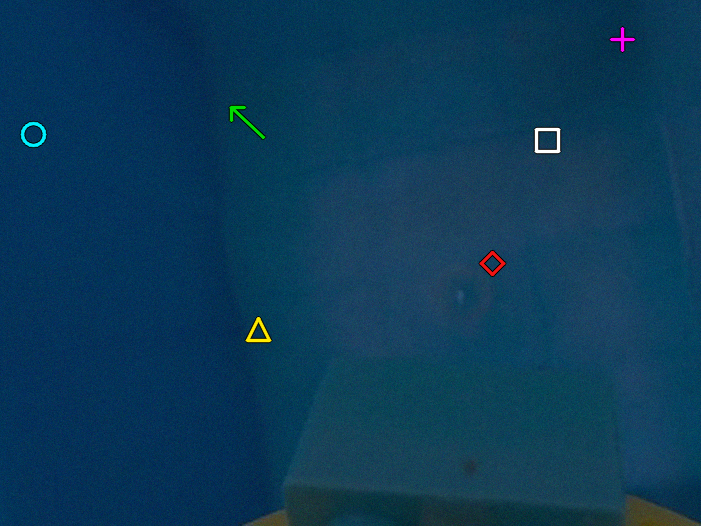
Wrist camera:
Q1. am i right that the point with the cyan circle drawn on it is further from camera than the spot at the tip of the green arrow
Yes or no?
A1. No

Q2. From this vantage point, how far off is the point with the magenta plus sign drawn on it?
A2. 19.7 cm

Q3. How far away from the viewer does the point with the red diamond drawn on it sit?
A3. 20.4 cm

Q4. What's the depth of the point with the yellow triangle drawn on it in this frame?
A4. 21.7 cm

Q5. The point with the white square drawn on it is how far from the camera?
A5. 20.1 cm

